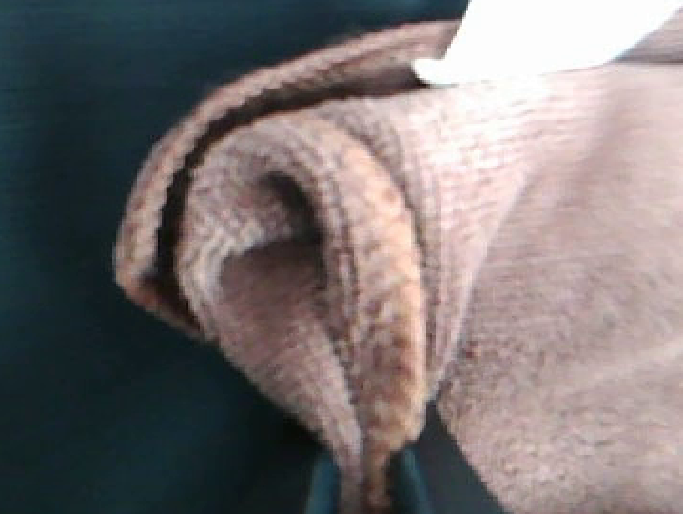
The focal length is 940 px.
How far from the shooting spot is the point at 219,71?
0.439 ft

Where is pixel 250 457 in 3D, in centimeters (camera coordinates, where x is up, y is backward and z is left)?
(-2.9, -14.0, 1.3)

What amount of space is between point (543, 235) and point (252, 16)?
5.2cm

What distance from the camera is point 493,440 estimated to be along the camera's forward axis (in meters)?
0.134

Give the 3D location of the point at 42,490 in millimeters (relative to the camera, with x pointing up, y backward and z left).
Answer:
(-32, -132, 41)

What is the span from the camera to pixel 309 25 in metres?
0.136

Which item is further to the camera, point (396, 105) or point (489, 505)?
point (396, 105)

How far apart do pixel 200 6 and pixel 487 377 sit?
66 millimetres

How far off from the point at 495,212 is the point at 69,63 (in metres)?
0.062

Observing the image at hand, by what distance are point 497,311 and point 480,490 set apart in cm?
4.3

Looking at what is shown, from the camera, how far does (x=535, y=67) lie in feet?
0.427

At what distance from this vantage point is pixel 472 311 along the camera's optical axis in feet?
0.429

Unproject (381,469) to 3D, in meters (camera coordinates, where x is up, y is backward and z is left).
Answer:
(-0.022, -0.099, -0.004)

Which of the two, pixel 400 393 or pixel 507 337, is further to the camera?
pixel 507 337

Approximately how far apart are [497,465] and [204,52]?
2.83 inches

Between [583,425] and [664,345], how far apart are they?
0.058 ft

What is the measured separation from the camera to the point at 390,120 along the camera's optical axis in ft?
0.391

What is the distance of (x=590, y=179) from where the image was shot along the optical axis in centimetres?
13.7

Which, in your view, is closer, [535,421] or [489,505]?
[489,505]

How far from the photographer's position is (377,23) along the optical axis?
13.9cm

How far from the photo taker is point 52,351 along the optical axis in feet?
0.421
